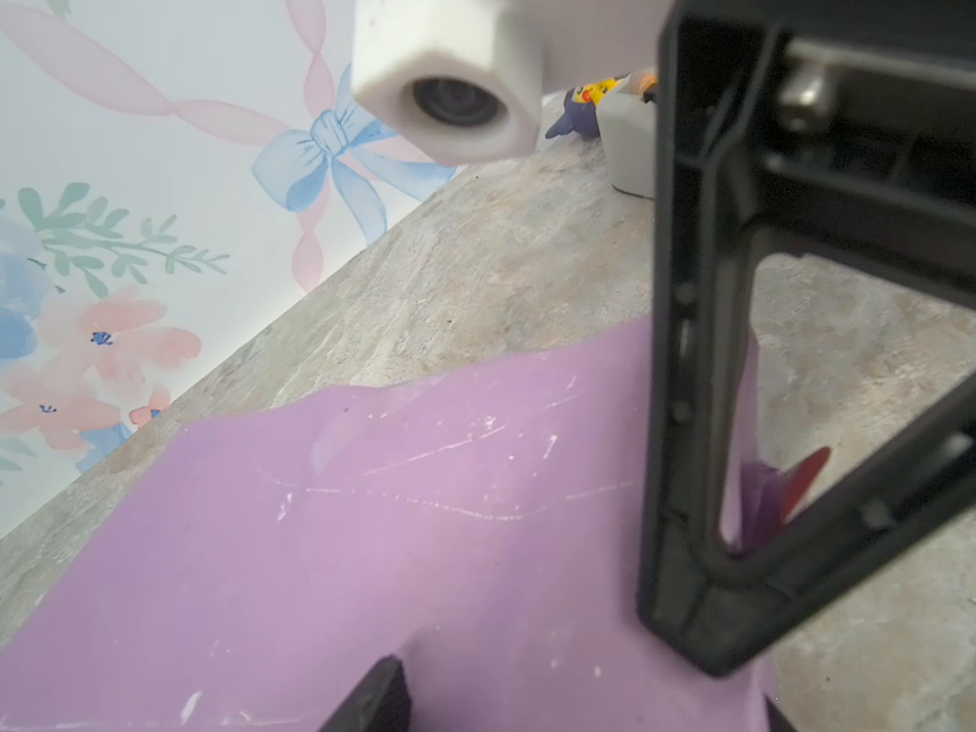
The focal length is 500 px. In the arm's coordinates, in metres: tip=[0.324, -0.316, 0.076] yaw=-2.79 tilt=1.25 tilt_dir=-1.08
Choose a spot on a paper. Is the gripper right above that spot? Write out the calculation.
Paper: at (402, 558)
Where the gripper would land: (559, 687)
Offset right in the picture ~ -0.036 m
Offset up in the picture ~ 0.028 m
Picture right, in the arm's axes = (cos(yaw), sin(yaw)) = (cos(-2.79), sin(-2.79)) = (-0.939, -0.344)
Picture up, in the arm's axes = (-sin(yaw), cos(yaw)) = (0.344, -0.939)
Move = offset right * picture right + offset up * picture up = -0.036 * (-0.939, -0.344) + 0.028 * (0.344, -0.939) = (0.043, -0.014) m
Target = tip + move = (0.324, -0.316) + (0.043, -0.014) = (0.367, -0.330) m
Length of the move = sqrt(0.043**2 + (-0.014)**2) = 0.045 m
Lined up (within 0.02 m)? 0.045 >= 0.02, so no
